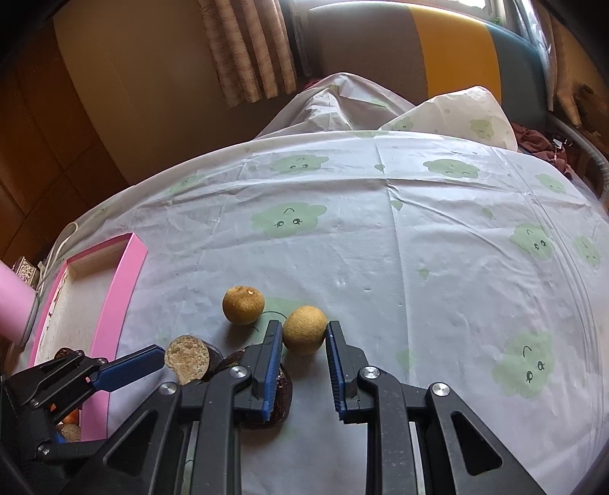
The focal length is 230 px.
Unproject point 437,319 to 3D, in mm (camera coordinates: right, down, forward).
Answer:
(84, 33, 126)

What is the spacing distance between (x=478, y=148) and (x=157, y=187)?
0.48m

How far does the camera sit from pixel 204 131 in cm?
100.5

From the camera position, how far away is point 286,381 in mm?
105

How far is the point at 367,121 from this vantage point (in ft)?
1.66

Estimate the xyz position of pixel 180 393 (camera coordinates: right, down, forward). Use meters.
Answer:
(-0.042, 0.043, 0.063)

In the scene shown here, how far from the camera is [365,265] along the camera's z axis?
0.16 m

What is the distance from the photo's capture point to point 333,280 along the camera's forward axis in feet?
0.52

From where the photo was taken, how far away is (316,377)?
122 mm

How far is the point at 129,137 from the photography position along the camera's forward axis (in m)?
1.01

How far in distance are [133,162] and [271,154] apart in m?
1.52

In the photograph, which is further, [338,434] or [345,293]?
[345,293]

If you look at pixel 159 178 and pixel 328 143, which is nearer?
pixel 328 143

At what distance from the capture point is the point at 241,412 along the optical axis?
63mm

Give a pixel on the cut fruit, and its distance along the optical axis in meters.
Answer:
[189, 359], 0.119 meters

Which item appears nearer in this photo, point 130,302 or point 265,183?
point 130,302

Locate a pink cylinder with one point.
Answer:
(13,305)

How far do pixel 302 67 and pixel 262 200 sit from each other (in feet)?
2.93

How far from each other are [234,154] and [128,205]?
0.650 ft
